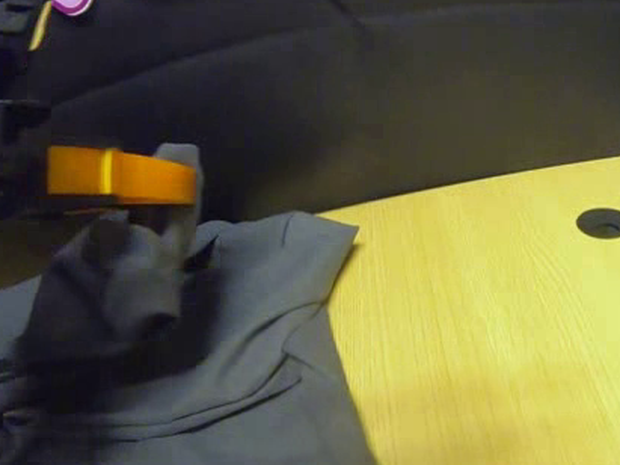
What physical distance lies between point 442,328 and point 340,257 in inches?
5.30

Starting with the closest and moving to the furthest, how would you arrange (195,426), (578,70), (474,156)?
1. (195,426)
2. (578,70)
3. (474,156)

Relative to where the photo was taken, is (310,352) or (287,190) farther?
(287,190)

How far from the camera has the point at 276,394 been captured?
0.322 m

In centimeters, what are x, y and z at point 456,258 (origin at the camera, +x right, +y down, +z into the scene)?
(12.5, 2.5, 40.2)

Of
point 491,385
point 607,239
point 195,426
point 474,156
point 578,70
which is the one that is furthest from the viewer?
point 474,156

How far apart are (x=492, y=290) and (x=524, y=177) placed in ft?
0.700

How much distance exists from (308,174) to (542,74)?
26.4 centimetres

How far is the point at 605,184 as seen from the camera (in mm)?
437

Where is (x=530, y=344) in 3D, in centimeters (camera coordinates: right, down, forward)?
(14.5, 8.5, 29.0)

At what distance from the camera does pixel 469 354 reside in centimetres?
30.3

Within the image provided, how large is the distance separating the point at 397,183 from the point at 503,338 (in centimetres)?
26.6

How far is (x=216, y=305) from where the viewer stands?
412mm

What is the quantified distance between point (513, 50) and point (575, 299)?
0.881ft

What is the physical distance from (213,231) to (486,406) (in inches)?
14.12

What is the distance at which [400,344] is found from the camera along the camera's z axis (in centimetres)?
33.5

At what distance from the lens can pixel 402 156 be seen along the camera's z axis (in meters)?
0.497

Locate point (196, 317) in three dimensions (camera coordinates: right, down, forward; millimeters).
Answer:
(-99, 77, 400)

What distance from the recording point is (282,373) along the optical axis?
0.329m

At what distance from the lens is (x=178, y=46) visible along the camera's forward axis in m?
0.389

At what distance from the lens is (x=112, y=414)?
32.8 cm

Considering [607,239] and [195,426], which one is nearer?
[195,426]

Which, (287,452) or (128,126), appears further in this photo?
(128,126)
